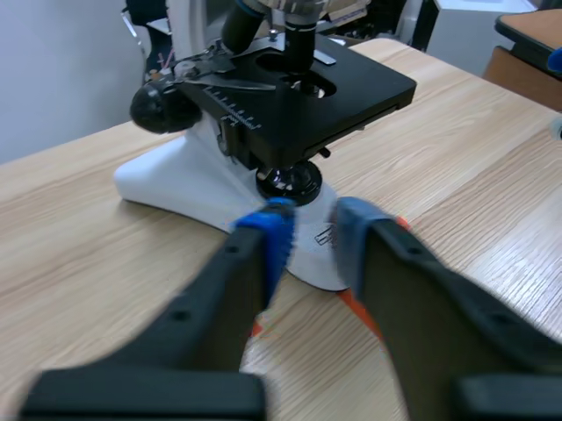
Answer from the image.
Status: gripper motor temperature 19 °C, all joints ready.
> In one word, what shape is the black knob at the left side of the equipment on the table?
Round
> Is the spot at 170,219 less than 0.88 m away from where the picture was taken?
yes
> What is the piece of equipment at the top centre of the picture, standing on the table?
A microscope
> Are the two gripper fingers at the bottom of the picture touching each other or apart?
The two fingers are apart, with a gap between them.
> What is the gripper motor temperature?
19 °C
